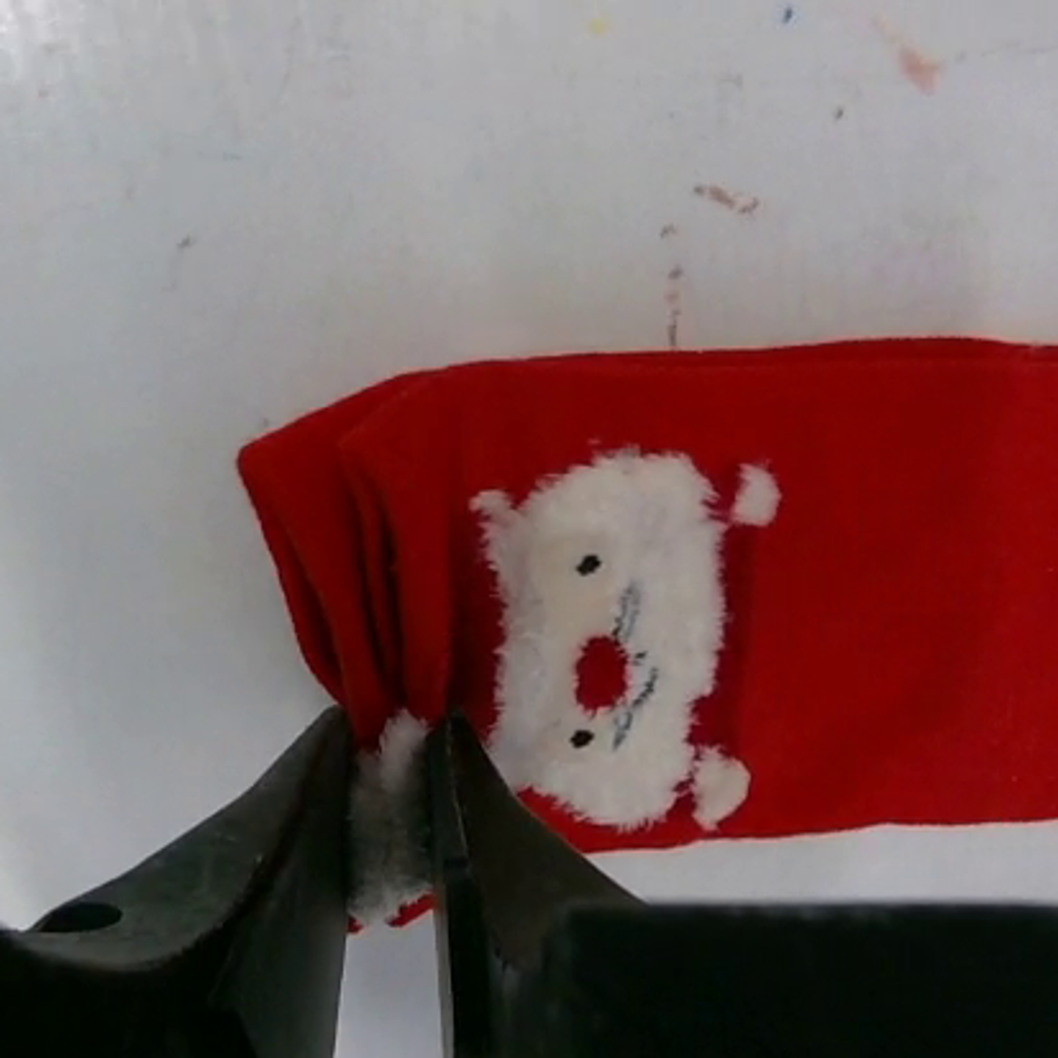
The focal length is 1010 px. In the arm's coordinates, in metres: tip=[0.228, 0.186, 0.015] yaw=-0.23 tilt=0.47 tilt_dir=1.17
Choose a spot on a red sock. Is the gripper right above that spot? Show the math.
Red sock: pixel (972, 562)
Going straight down, the gripper lands at: (391, 731)
Gap right in the picture: about 0.080 m
Gap up in the picture: about 0.027 m
Picture right, in the arm's axes = (cos(yaw), sin(yaw)) = (cos(-0.23), sin(-0.23)) = (0.974, -0.228)
Picture up, in the arm's axes = (-sin(yaw), cos(yaw)) = (0.228, 0.974)
Move = gap right * picture right + gap up * picture up = 0.080 * (0.974, -0.228) + 0.027 * (0.228, 0.974) = (0.084, 0.008) m
Target = tip + move = (0.228, 0.186) + (0.084, 0.008) = (0.312, 0.194) m
Length of the move = sqrt(0.084^2 + 0.008^2) = 0.084 m
Lined up (within 0.02 m)? 0.084 >= 0.02, so no
